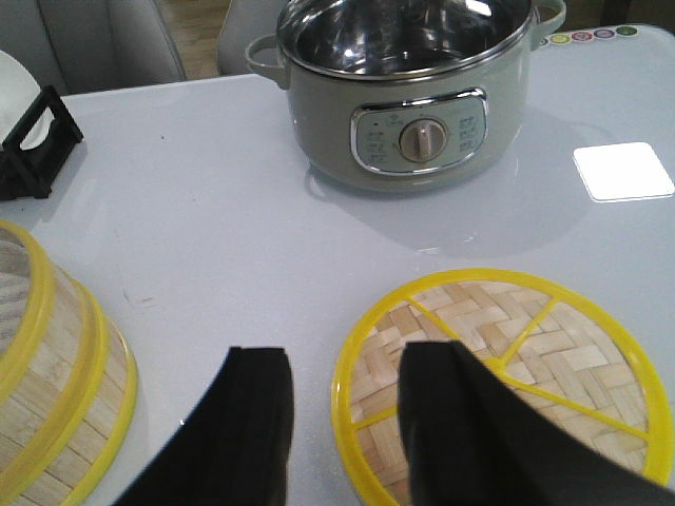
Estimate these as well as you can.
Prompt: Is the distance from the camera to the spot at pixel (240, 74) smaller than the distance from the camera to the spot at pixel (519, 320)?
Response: no

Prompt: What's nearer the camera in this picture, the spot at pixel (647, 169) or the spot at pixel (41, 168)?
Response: the spot at pixel (647, 169)

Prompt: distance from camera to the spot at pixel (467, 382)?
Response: I'd say 3.7in.

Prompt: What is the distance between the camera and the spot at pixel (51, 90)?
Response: 24.9in from the camera.

